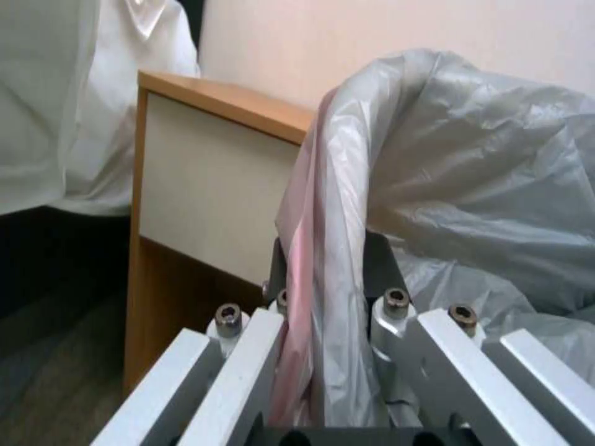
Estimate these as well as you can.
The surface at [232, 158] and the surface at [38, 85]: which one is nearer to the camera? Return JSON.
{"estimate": "surface at [38, 85]"}
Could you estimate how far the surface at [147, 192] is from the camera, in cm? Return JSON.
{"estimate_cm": 39.2}
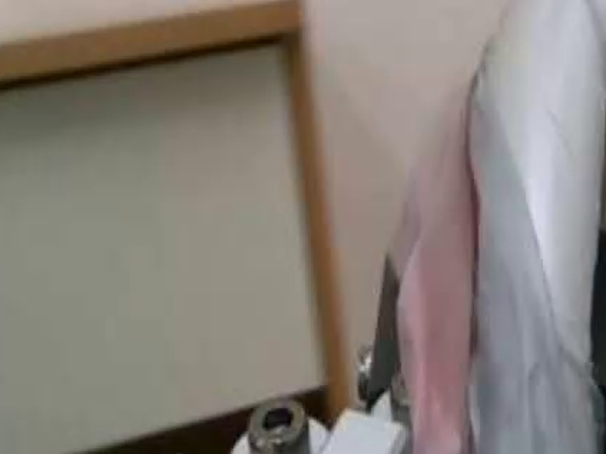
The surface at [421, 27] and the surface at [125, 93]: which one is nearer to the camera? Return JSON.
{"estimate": "surface at [125, 93]"}
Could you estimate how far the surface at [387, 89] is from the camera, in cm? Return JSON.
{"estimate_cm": 69.8}
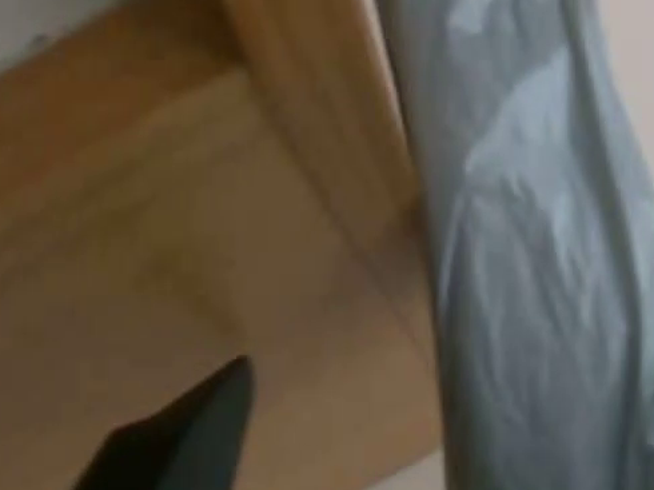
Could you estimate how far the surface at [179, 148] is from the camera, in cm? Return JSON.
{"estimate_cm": 8.3}
